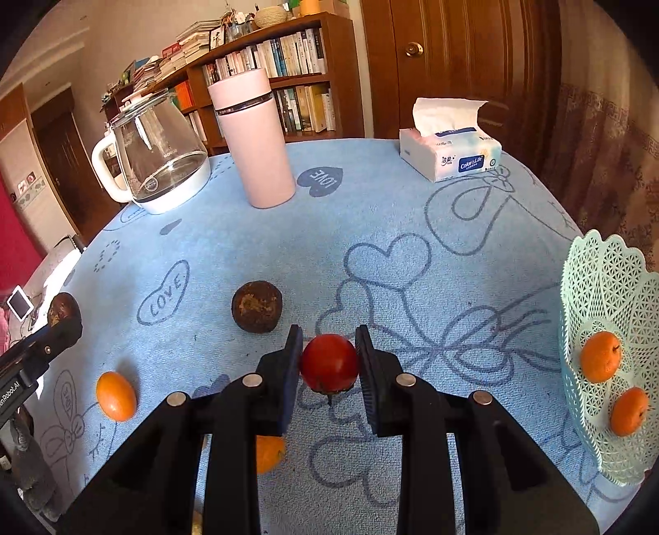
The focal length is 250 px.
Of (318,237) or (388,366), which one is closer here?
(388,366)

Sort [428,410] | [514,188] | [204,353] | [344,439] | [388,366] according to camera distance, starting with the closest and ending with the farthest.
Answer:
[428,410], [388,366], [344,439], [204,353], [514,188]

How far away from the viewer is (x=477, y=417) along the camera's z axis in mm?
55

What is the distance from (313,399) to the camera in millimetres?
143

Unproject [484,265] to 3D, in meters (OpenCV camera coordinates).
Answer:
(0.137, -0.003, 0.189)

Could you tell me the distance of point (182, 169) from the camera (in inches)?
12.53

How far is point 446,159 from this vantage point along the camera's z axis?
260mm

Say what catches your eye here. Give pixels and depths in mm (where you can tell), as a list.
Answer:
- pale green lattice basket (597, 288)
- cloth (171, 364): 168 mm
- tissue pack (451, 154): 258 mm
- smaller dark brown fruit (256, 307): 173 mm
- small red fruit (328, 362): 98 mm

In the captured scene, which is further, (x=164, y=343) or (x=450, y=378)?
(x=164, y=343)

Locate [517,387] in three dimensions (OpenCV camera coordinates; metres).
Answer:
(0.127, 0.079, 0.120)

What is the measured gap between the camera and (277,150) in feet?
0.825

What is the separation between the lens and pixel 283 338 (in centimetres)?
17.5

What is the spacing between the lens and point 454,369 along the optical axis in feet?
0.460

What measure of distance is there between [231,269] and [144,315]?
10.7 centimetres

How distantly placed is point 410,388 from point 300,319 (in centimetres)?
12.1

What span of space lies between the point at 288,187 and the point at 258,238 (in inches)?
3.09

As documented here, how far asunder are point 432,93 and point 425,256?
3.186 feet

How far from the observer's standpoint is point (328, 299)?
0.630ft
